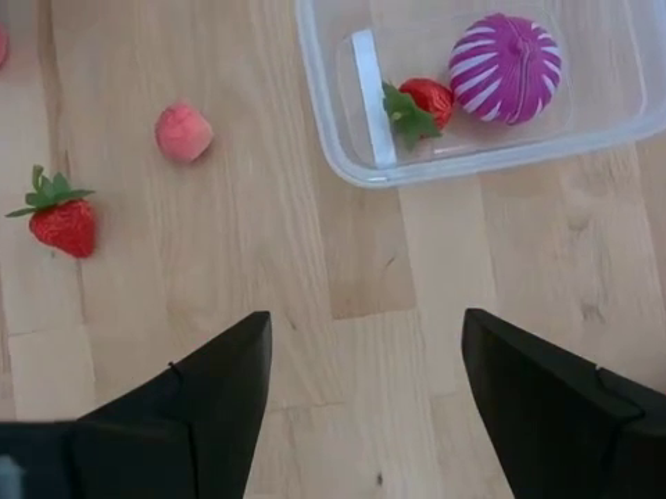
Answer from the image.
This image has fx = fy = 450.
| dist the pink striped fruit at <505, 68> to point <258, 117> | 135mm |
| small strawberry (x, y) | <421, 101> |
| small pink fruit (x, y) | <185, 135> |
